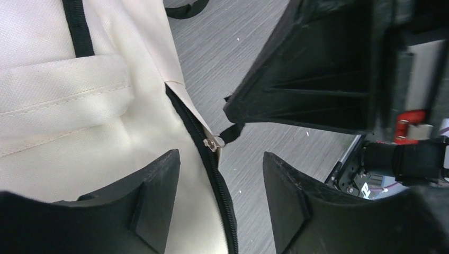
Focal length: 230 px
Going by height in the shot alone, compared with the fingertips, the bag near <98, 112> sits higher.
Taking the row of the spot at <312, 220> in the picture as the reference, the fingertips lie above it.
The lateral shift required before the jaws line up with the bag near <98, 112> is 3 inches left.
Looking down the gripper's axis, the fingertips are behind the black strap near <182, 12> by 8 inches.
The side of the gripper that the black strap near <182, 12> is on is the left.
